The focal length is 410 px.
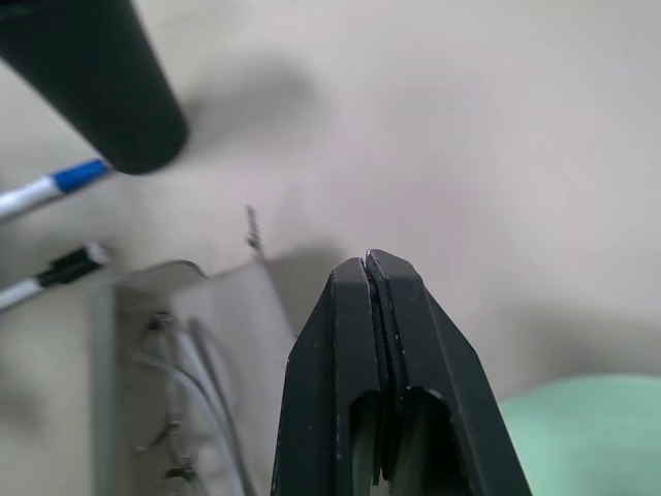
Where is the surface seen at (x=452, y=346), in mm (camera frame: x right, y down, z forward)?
(21, 16, 66)

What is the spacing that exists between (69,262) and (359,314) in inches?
8.49

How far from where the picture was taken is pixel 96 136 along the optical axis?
23.0 centimetres

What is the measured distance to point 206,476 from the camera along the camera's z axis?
16.4 centimetres

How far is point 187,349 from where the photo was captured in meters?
0.18

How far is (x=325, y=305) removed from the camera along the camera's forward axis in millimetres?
75

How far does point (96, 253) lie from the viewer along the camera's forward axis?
226mm

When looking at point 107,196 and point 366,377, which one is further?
point 107,196

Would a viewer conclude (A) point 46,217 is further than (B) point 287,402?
Yes

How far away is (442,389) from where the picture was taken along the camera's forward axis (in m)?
0.06

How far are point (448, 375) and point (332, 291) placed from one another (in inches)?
1.02

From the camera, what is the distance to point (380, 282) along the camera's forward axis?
77 millimetres

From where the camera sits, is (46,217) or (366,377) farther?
(46,217)

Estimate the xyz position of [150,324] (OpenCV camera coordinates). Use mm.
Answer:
(-82, 36, 191)

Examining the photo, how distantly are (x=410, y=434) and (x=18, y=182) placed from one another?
12.30 inches

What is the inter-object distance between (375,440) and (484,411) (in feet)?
0.06

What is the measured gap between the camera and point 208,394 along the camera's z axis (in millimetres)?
170

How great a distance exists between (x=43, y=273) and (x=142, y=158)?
0.282 feet

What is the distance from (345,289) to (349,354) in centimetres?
1.5

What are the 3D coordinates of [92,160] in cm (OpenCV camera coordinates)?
(-15.0, -5.6, 26.1)

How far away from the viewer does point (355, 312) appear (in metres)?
0.07
